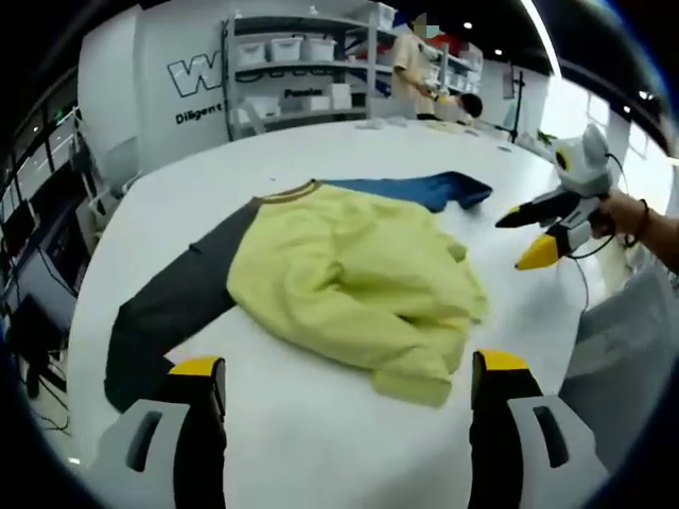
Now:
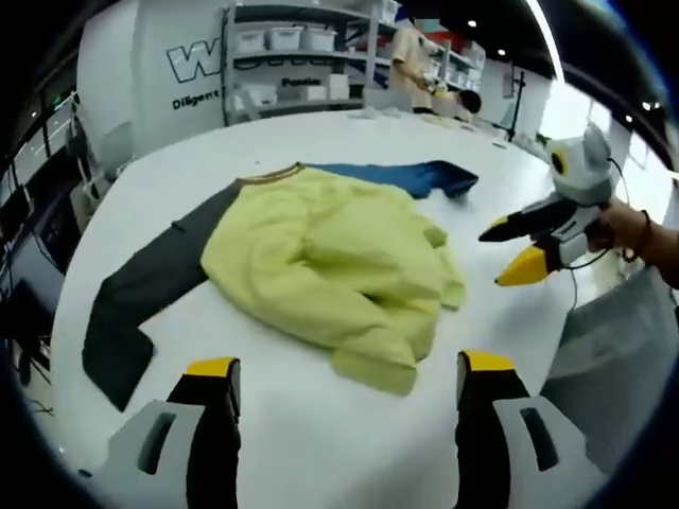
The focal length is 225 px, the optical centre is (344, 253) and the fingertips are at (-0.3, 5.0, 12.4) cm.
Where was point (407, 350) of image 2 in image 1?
[443, 367]
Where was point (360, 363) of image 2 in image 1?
[399, 381]
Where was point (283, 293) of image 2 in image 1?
[325, 320]
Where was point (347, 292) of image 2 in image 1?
[384, 315]
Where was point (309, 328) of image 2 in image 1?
[351, 353]
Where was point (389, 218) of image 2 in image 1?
[414, 237]
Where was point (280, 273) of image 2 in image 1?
[318, 299]
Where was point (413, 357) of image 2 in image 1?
[447, 372]
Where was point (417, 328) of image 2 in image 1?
[451, 345]
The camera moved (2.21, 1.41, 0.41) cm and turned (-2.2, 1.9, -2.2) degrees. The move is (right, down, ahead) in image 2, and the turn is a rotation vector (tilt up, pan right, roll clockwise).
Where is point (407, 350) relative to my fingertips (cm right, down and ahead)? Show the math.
In image 1: (443, 367)
Lens distortion: too large to triangulate
Depth by eye ≈ 14.7 cm
Right of the camera ≈ 4.6 cm
Down from the camera ≈ 7.0 cm
From the fingertips = (right, down, depth) − fingertips = (4.6, 7.0, 14.7) − (-0.3, 5.0, 12.4) = (4.9, 2.0, 2.3) cm
Is that point where the fingertips would close? no
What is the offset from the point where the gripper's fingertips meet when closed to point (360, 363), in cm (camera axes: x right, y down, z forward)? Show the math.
In image 1: (399, 381)
Lens distortion: too large to triangulate
Depth by eye ≈ 15.0 cm
Right of the camera ≈ 1.2 cm
Down from the camera ≈ 8.0 cm
From the fingertips = (right, down, depth) − fingertips = (1.2, 8.0, 15.0) − (-0.3, 5.0, 12.4) = (1.5, 3.0, 2.6) cm
Is that point where the fingertips would close? no
